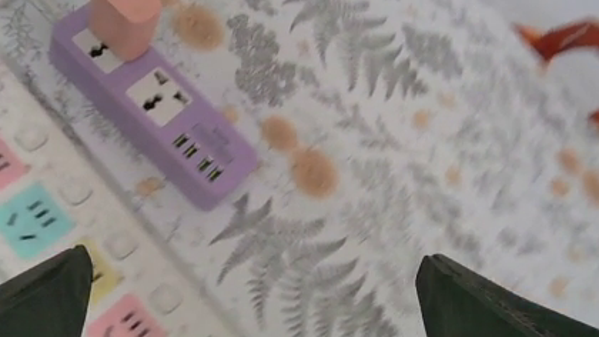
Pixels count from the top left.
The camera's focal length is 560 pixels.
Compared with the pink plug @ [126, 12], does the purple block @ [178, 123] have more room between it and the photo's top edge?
Yes
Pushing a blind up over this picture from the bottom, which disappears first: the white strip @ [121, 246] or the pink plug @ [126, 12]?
The white strip
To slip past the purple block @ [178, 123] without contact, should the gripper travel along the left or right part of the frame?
Right
